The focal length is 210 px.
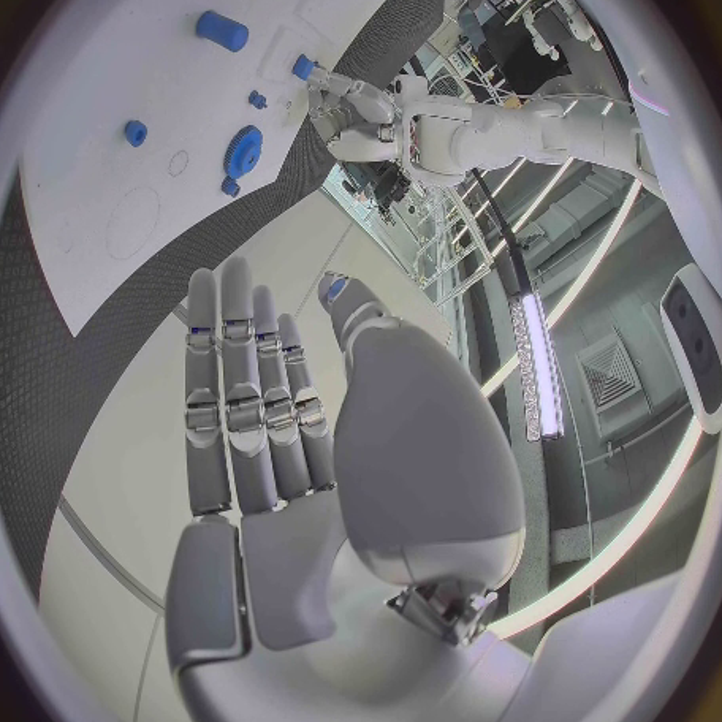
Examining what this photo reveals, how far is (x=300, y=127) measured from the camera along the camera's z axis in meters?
0.288

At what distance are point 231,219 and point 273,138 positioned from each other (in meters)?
0.142

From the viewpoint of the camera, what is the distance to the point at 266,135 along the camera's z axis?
0.750 feet

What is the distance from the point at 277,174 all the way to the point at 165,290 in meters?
0.282

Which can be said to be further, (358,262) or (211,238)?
(358,262)

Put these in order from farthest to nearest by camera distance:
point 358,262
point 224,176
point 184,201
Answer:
point 358,262, point 224,176, point 184,201

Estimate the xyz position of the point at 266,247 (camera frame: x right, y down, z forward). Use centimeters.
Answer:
(-52.4, -51.2, 107.0)

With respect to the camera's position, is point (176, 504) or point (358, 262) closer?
point (176, 504)

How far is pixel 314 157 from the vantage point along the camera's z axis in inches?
18.10

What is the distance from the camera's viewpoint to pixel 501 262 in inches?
111.43

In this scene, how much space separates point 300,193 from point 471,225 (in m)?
1.250

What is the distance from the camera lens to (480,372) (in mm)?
2648

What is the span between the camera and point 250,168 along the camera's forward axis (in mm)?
225

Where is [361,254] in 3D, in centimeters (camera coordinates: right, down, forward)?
(0.9, -57.8, 138.3)

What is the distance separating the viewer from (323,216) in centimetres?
125.5

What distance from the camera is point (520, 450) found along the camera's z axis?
73.74 inches

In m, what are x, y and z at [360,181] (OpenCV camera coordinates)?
(0.005, -1.248, 1.615)

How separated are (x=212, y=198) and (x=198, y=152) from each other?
0.087 meters

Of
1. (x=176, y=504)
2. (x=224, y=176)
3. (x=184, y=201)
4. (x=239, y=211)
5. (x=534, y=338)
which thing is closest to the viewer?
(x=184, y=201)

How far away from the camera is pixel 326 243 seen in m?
1.332

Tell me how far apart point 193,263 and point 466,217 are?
161.5cm

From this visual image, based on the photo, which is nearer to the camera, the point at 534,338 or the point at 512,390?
the point at 534,338

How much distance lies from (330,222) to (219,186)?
1.208 metres
